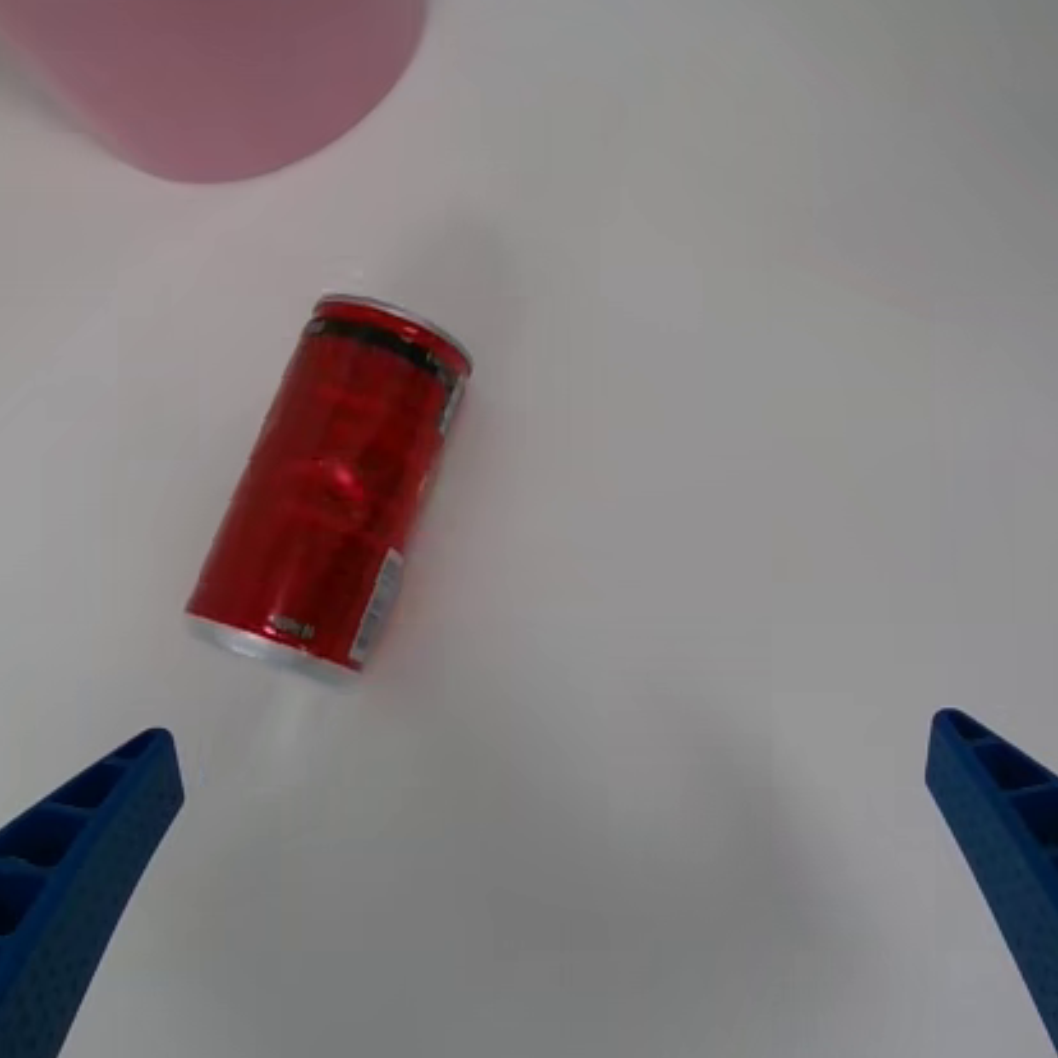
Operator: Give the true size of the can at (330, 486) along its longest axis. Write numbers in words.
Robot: One hundred two millimetres.
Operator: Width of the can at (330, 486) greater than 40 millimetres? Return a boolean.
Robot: True
